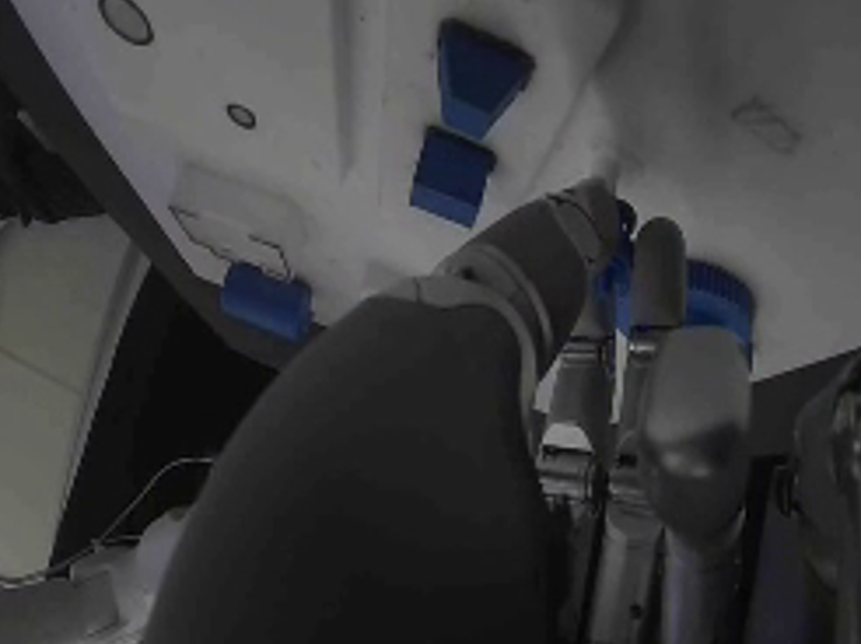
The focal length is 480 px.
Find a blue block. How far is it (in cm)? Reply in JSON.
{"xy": [481, 75], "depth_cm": 10.4}
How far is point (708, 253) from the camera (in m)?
0.165
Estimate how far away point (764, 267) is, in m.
0.161
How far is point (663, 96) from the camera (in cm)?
11.5
